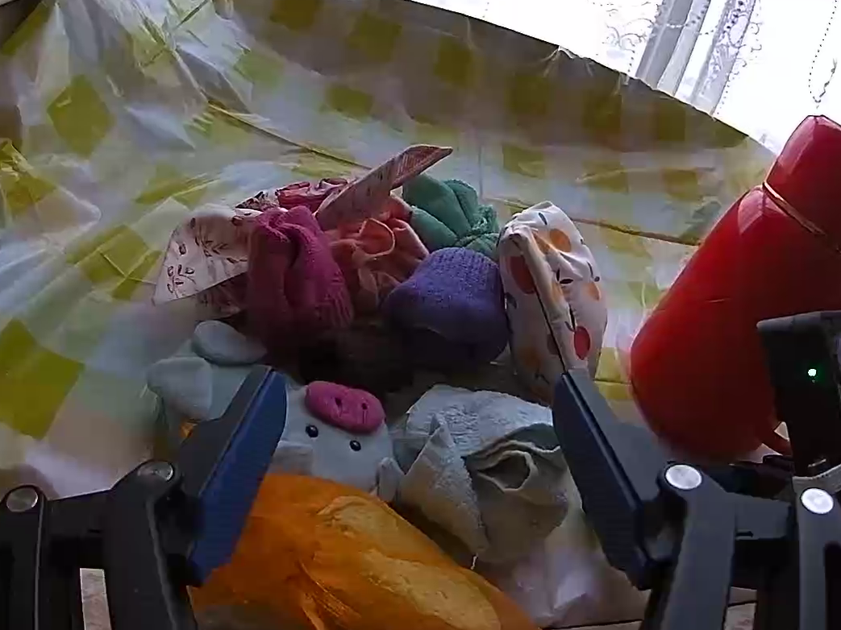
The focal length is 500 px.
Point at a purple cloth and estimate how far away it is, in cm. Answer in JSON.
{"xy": [449, 313], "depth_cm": 26.7}
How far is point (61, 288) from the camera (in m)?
0.24
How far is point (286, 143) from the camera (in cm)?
48.5
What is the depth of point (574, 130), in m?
0.63
